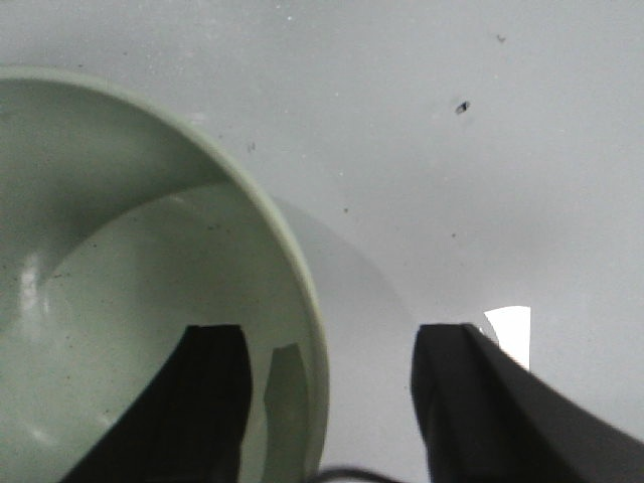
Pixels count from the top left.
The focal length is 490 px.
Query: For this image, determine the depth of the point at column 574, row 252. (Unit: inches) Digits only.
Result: 6.4
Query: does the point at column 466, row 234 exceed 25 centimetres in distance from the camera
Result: no
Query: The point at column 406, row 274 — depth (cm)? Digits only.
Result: 17.0
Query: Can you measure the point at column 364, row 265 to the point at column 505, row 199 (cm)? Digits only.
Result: 5.1
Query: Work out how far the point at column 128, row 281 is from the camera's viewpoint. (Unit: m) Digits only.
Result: 0.171
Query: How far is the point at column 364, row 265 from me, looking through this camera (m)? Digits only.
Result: 0.171
